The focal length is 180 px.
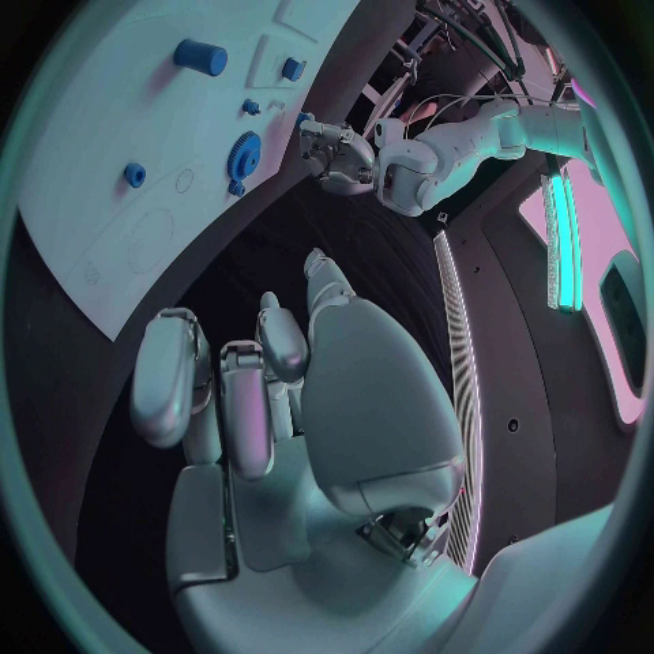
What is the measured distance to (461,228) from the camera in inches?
85.29

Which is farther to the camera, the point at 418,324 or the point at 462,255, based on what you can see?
the point at 462,255

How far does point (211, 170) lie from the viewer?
0.169 metres

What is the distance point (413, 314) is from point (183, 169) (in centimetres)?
135.8

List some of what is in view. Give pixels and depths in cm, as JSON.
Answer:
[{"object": "gear", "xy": [245, 153], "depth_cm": 18.7}]

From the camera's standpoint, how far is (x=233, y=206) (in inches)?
11.48

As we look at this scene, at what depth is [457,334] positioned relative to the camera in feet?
4.900

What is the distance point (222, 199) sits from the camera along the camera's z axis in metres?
0.231

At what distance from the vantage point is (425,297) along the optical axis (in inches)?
58.88

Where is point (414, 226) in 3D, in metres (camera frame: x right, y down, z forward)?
(1.340, -1.148, 2.301)

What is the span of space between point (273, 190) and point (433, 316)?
1558 mm

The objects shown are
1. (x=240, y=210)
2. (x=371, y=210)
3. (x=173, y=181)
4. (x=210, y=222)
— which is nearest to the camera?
(x=173, y=181)

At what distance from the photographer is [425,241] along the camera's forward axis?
2364mm

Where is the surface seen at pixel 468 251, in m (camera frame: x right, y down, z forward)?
(1.881, -0.773, 1.848)

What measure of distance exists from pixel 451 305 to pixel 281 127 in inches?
83.68

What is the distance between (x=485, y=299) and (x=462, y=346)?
47.5cm

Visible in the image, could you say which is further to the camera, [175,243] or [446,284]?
[446,284]

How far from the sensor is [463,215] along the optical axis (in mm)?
2205
